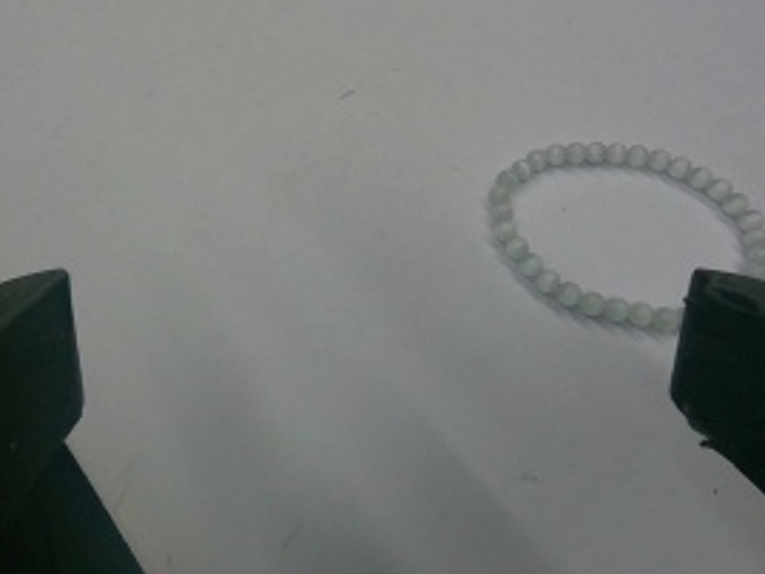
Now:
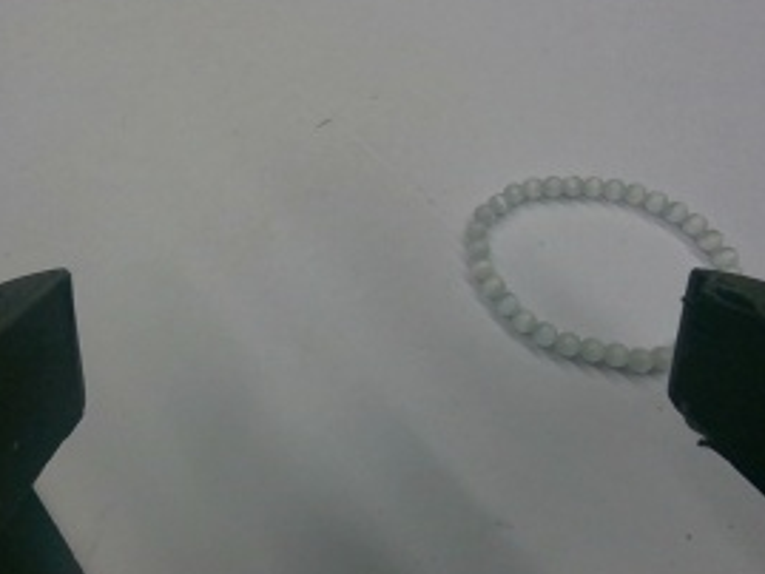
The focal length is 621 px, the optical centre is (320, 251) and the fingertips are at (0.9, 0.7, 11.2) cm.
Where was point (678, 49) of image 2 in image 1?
[699, 23]
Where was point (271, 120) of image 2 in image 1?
[295, 92]
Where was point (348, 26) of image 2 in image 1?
[370, 4]
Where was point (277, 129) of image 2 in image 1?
[300, 100]
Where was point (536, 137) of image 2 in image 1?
[558, 106]
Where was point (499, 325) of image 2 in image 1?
[521, 285]
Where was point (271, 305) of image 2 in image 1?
[293, 268]
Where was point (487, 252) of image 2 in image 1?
[510, 215]
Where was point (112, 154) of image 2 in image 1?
[139, 126]
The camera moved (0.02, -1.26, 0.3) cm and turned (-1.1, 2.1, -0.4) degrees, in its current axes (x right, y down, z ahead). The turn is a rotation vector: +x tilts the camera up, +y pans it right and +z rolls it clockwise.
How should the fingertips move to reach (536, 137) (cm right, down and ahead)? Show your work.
Match in image 1: (558, 106)
Lens distortion: small
Without the rotation = (558, 106) rotated by (1.1, -2.1, 0.4) degrees = (534, 97)
Shift in y = 97 − 137 = -40 px
Pixels from centre = 97 − 251 = -154 px
Depth = (focal length × move down − pixels from centre × move ahead) ÷ shift = (621 × (-1.26) − (-154) × 0.3) ÷ (-40) = (-782.46 − (-46.2)) ÷ (-40) = -736.26 ÷ (-40) = 18.4 cm
Right of the camera = (x − centre x) × depth ÷ focal length = (536 − 320) × 18.4 ÷ 621 = 6.4 cm
Down from the camera = (y − centre y) × depth ÷ focal length = (137 − 251) × 18.4 ÷ 621 = -3.4 cm
Offset = (right, down, depth) − fingertips = (6.4, -3.4, 18.4) − (0.9, 0.7, 11.2) = (5.5, -4.1, 7.2) cm
Is that point where the fingertips would close? no
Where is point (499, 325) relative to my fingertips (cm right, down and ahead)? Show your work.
Match in image 1: (521, 285)
Lens distortion: small
Without the rotation = (521, 285) rotated by (1.1, -2.1, 0.4) degrees = (496, 274)
Shift in y = 274 − 325 = -51 px
Pixels from centre = 274 − 251 = 23 px
Depth = (focal length × move down − pixels from centre × move ahead) ÷ shift = (621 × (-1.26) − 23 × 0.3) ÷ (-51) = (-782.46 − 6.9) ÷ (-51) = -789.36 ÷ (-51) = 15.5 cm
Right of the camera = (x − centre x) × depth ÷ focal length = (499 − 320) × 15.5 ÷ 621 = 4.5 cm
Down from the camera = (y − centre y) × depth ÷ focal length = (325 − 251) × 15.5 ÷ 621 = 1.8 cm
Offset = (right, down, depth) − fingertips = (4.5, 1.8, 15.5) − (0.9, 0.7, 11.2) = (3.6, 1.1, 4.3) cm
Is that point where the fingertips would close? no
